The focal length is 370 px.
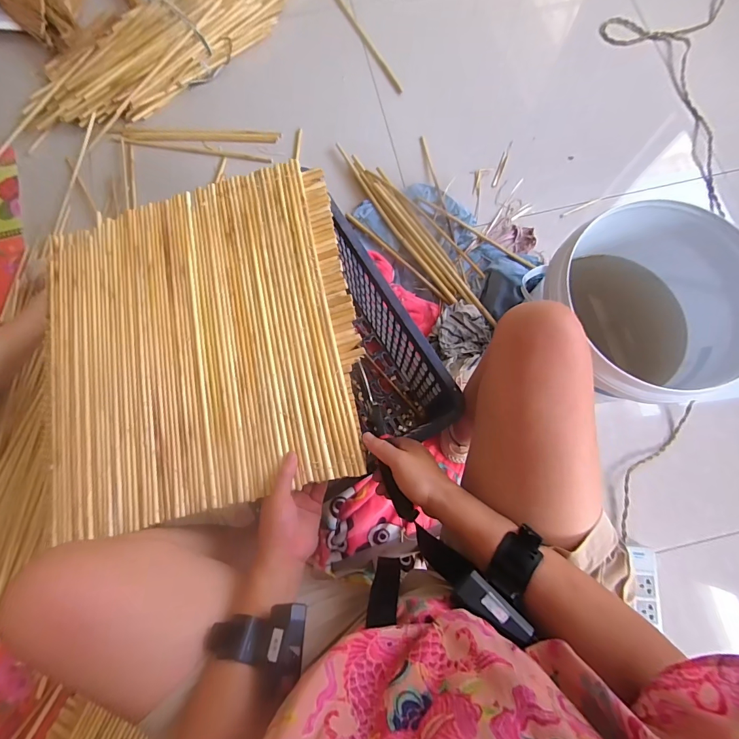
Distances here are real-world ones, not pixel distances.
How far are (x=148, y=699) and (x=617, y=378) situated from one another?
2.094ft

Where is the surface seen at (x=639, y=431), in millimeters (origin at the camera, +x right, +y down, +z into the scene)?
(597, 138, 815)

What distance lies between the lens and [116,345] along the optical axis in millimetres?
546

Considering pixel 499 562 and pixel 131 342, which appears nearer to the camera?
pixel 499 562

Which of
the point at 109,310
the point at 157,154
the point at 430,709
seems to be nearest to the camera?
the point at 430,709

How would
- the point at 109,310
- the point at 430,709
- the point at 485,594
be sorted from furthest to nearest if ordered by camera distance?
the point at 109,310
the point at 485,594
the point at 430,709

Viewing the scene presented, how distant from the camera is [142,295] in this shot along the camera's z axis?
1.844 ft

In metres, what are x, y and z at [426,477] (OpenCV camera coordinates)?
(0.061, 0.116, 0.395)

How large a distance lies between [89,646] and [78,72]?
1.376 meters

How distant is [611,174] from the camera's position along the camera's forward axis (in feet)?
3.101

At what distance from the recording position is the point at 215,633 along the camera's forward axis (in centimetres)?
36.1

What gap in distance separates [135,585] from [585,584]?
0.431 m

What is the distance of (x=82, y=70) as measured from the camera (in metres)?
1.006

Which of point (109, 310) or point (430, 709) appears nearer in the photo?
point (430, 709)

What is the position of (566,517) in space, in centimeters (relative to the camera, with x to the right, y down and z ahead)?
(19.4, 14.6, 36.3)

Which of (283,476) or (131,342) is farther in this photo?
(131,342)

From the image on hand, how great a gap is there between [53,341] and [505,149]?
1.088 m

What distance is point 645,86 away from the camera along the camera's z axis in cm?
101.9

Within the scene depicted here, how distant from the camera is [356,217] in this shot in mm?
922

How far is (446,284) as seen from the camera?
0.841 m

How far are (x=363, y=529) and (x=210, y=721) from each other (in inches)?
18.15

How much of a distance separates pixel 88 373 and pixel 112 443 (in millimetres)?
117

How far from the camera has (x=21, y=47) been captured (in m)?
1.254
